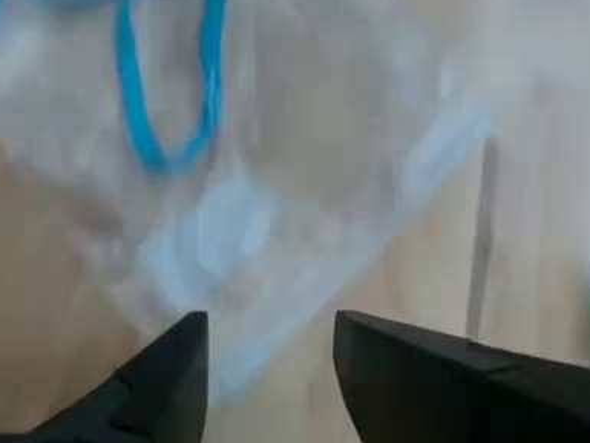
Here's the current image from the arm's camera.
* **point x=144, y=193 distance from viewpoint:** 12.8 centimeters
* **depth to point x=94, y=219:** 11.7 centimeters
* **distance camera to point x=109, y=59:** 13.1 centimeters
